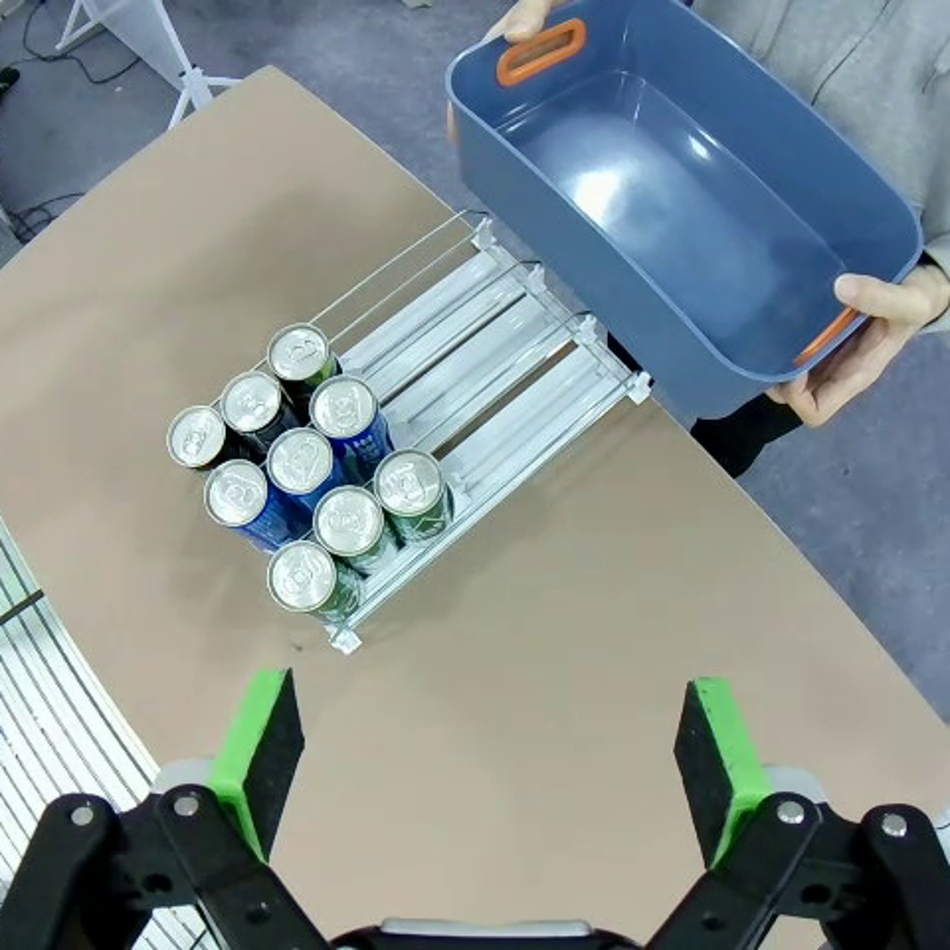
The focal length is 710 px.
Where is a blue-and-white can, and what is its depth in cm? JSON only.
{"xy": [349, 416], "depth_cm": 52.9}
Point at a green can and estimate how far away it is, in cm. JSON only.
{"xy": [410, 485], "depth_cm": 51.6}
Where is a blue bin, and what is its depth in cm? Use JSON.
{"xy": [697, 202], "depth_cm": 48.2}
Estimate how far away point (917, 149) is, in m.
0.408
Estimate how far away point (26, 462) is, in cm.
67.3
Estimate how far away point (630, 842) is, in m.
0.582
